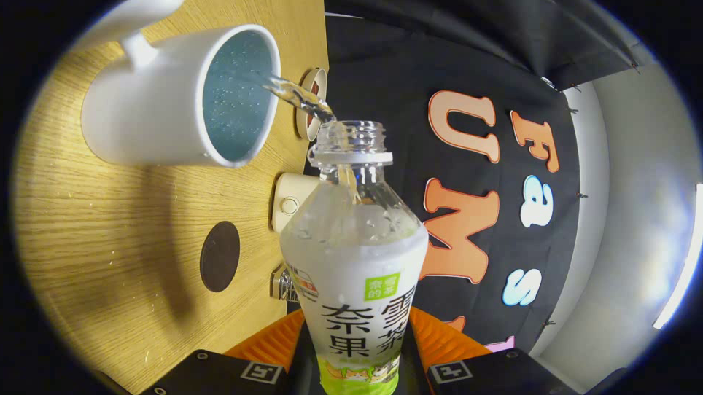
Input: Calculate the distance from the spot at pixel (518, 300) to the bottle @ (354, 278). I need it in inches. No need to be exact. Return JSON.
Output: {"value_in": 40}
Input: Estimate the camera's range to the bottle @ (354, 278). I need it in inches. No need to be exact. Return JSON.
Output: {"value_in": 3}
Input: Depth of the spot at pixel (364, 149) from the viewer in inches? No need to be exact. Return JSON.
Output: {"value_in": 3}
Input: What is the depth value of the spot at pixel (213, 210) in inches? No need to be exact. Return JSON.
Output: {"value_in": 9}
Input: Which is closer: the spot at pixel (340, 255), the spot at pixel (465, 318)? Return JSON.
Output: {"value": "spot at pixel (340, 255)"}
Input: Estimate the distance from the camera to the spot at pixel (518, 300). I need it in inches. No need to be exact. Return JSON.
Output: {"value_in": 27}
